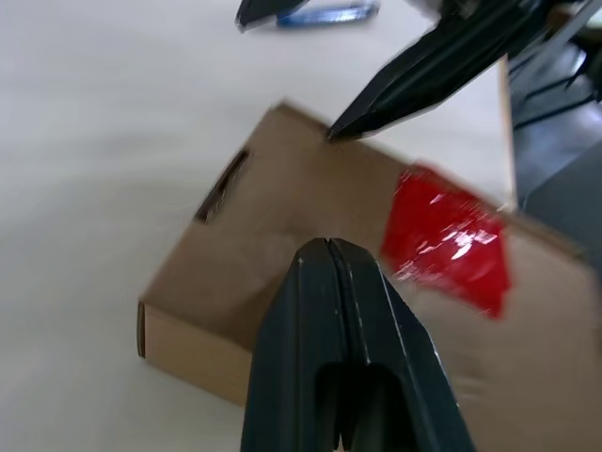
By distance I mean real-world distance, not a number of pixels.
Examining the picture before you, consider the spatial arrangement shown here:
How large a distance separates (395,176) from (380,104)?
2.6 cm

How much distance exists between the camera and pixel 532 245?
0.138 meters

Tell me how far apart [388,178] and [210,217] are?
0.216ft

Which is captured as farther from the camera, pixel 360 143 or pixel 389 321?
pixel 360 143

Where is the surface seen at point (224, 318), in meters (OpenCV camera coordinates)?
(-0.018, 0.022, 0.088)

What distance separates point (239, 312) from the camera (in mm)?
90

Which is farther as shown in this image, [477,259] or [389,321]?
[477,259]

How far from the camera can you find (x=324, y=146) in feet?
0.444

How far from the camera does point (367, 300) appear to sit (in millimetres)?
64

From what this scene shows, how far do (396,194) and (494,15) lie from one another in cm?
6.6

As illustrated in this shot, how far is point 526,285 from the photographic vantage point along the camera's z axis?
0.126 m

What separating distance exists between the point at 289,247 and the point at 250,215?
15 millimetres

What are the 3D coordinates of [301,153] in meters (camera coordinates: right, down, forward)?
(0.000, -0.026, 0.130)

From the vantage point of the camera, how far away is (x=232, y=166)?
0.397ft

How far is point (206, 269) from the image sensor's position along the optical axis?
95mm

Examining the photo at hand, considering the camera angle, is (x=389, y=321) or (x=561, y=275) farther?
(x=561, y=275)

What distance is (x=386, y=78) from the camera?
0.130m

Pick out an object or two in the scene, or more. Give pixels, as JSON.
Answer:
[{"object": "blue cutter", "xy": [329, 14]}]
